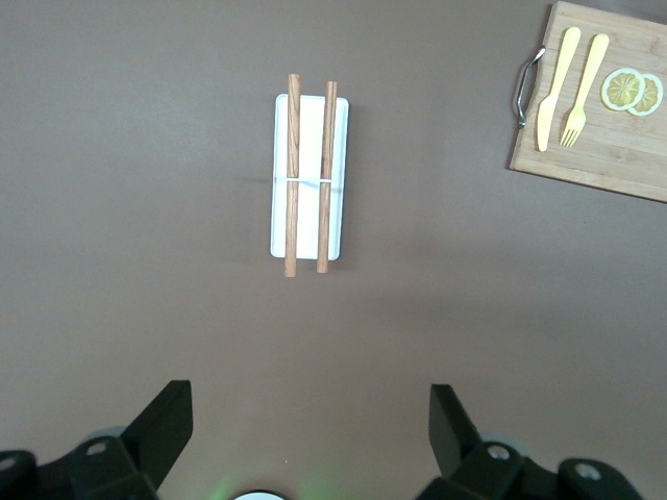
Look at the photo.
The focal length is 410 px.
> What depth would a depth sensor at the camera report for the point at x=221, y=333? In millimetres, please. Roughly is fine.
651
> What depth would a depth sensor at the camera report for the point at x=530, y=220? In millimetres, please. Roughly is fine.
636
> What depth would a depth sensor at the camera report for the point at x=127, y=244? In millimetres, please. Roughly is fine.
620
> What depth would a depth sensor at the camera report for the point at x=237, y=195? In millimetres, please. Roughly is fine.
613
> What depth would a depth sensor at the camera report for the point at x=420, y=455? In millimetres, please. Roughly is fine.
703
